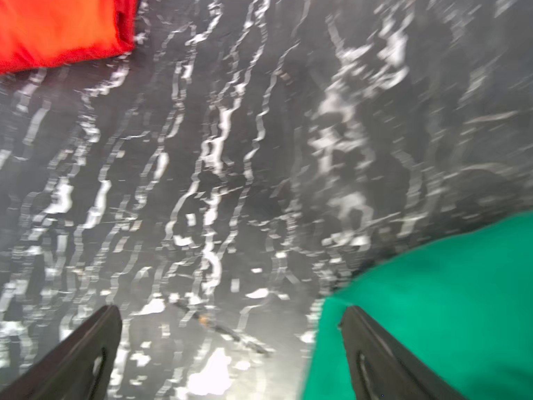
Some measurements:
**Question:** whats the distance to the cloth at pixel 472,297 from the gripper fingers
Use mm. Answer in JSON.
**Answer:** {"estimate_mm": 164}

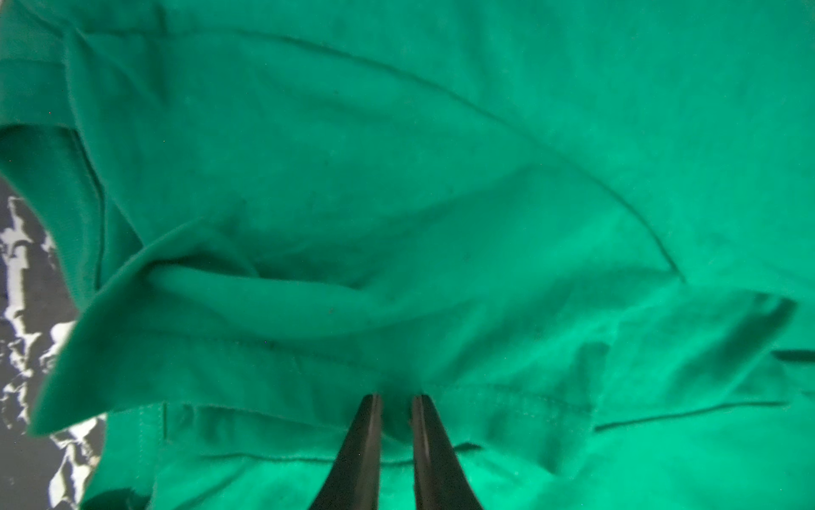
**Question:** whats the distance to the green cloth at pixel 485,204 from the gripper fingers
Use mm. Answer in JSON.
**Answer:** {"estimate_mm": 70}

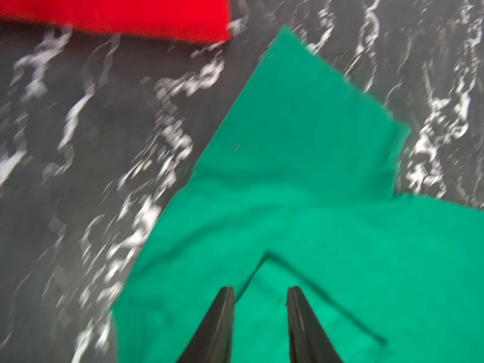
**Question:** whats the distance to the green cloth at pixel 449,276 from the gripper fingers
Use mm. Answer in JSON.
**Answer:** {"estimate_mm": 251}

